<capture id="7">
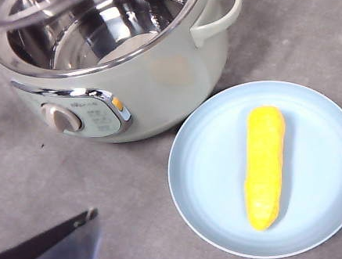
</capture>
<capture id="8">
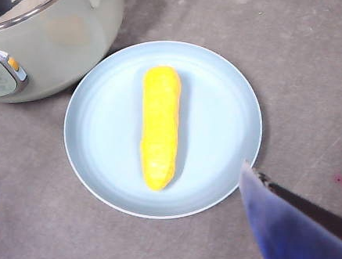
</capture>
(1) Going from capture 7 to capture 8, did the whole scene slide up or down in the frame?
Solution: Up
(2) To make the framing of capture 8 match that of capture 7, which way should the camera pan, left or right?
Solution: Left
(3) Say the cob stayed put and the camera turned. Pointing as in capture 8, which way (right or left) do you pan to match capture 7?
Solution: Left
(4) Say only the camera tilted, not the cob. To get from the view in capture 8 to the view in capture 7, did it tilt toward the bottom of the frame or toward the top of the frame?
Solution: Toward the top of the frame
